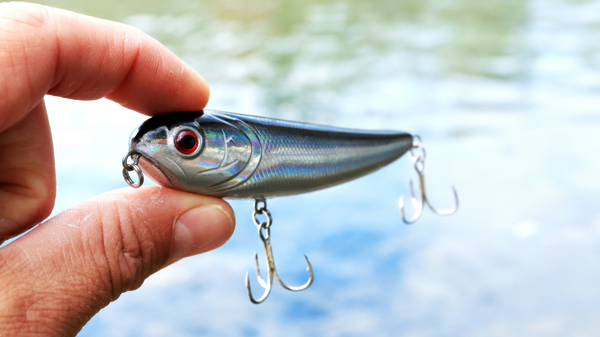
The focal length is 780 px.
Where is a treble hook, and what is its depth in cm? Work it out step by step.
Position in the image: (270, 256)
Opposite edges: (257, 199), (266, 297)
Apparent span = sqrt((266 - 257)^2 + (297 - 199)^2) = 98 px
Physical span ≈ 3.0 cm
Depth = focal length * physical span / apparent span = 780 * 3.0 / 98 = 23.9 cm
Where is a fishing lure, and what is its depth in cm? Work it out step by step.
Position in the image: (264, 163)
Opposite edges: (125, 155), (453, 189)
Apparent span = sqrt((453 - 125)^2 + (189 - 155)^2) = 330 px
Physical span ≈ 8.9 cm
Depth = focal length * physical span / apparent span = 780 * 8.9 / 330 = 21.0 cm
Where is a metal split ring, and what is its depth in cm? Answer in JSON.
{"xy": [132, 168], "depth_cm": 20.3}
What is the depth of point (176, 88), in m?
0.220
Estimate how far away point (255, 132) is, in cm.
21.1
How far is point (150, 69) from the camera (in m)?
0.219
